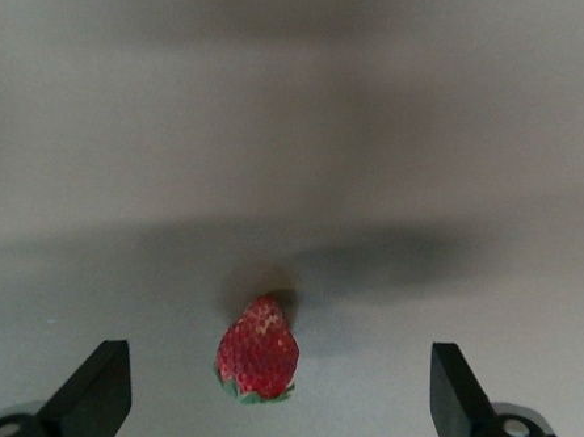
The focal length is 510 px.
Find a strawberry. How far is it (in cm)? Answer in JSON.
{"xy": [259, 348], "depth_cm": 17.6}
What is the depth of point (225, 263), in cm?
18.5
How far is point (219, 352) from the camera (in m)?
0.182
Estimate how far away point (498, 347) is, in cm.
21.0
